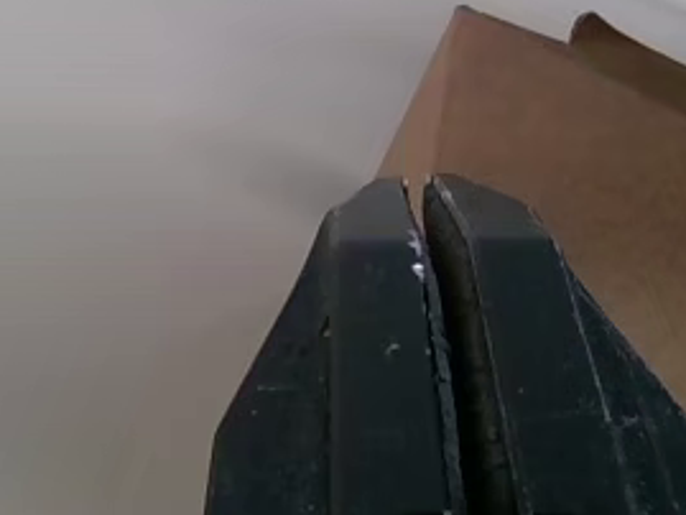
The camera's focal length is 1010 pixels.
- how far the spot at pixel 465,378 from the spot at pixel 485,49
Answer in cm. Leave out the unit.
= 7.0
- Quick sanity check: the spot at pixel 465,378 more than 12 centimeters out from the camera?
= no
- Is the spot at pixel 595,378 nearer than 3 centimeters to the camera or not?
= no
